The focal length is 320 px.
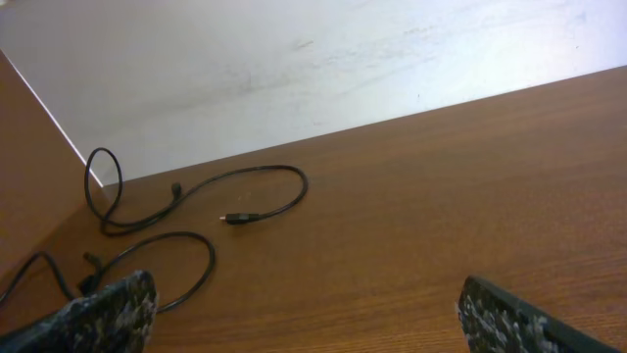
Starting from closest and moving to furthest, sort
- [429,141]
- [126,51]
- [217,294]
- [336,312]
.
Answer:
[336,312]
[217,294]
[429,141]
[126,51]

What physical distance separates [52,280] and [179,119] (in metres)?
0.33

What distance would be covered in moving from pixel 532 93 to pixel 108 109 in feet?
2.56

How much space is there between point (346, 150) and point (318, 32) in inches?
8.00

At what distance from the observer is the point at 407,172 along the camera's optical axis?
0.44m

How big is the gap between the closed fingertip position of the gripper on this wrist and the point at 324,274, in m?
0.24

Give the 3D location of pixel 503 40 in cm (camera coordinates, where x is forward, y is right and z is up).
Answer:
(53.5, 32.0, 23.2)

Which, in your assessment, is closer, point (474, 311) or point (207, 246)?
point (474, 311)

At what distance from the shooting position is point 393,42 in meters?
0.54

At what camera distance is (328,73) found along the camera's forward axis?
56.7cm

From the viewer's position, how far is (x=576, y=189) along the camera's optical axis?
1.093ft

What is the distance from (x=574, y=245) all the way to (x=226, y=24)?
55.5 centimetres

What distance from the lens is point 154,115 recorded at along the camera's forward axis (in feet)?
2.02

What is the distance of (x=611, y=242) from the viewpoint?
0.893ft

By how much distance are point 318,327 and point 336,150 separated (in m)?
0.33

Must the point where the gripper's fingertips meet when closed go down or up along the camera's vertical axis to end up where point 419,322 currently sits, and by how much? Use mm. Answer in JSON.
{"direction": "down", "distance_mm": 84}

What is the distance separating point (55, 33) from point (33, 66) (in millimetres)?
83

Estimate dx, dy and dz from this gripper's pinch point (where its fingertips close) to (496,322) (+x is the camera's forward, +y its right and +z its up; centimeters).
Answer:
(-1.5, 4.7, -0.3)

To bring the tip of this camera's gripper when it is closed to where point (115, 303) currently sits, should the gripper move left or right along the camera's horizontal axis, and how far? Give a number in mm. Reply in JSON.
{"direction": "left", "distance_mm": 46}

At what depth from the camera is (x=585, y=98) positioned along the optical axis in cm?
48.6

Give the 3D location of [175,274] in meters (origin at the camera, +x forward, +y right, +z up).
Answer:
(0.383, -0.168, -0.117)

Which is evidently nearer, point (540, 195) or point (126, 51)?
point (540, 195)

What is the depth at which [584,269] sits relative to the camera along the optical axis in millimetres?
259

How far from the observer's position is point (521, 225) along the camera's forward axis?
313mm

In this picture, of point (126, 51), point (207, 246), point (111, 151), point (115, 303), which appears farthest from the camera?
point (111, 151)

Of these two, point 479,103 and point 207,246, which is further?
point 479,103

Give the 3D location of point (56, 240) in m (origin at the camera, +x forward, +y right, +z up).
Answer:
(0.537, -0.441, -0.109)
